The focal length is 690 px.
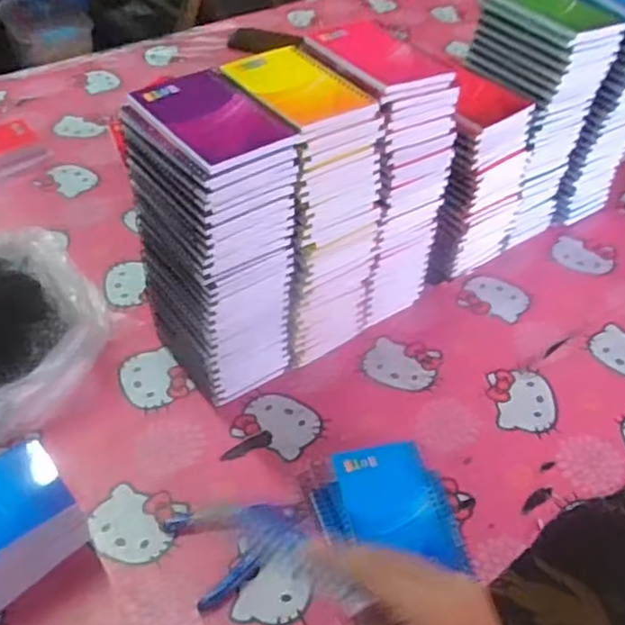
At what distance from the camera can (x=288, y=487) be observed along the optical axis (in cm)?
64.5

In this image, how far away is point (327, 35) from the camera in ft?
2.240

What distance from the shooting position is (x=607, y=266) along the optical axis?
90.2 cm

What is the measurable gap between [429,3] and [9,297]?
47.55 inches

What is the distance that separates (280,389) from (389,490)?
0.175 meters

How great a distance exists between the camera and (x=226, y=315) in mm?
637

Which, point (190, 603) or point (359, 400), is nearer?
point (190, 603)

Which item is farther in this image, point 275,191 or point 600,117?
point 600,117

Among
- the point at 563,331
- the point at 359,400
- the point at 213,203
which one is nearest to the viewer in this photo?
the point at 213,203

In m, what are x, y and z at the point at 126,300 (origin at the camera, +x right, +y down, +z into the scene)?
(-0.222, -0.014, 0.821)

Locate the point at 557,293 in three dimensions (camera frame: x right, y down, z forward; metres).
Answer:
(0.309, -0.024, 0.870)

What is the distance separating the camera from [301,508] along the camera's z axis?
0.629m

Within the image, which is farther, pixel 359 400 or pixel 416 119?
pixel 359 400

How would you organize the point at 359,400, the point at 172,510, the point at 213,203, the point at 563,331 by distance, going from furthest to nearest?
1. the point at 563,331
2. the point at 359,400
3. the point at 172,510
4. the point at 213,203

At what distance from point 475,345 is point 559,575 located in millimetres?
274

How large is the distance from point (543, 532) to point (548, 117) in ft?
1.484

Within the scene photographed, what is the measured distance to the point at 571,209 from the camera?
92.8 cm

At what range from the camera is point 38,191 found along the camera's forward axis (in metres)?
0.980

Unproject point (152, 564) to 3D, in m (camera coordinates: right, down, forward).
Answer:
(-0.137, 0.216, 0.592)

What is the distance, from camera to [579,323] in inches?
32.62

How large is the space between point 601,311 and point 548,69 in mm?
300

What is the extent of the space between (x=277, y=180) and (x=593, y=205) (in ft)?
1.864

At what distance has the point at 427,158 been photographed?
685 millimetres
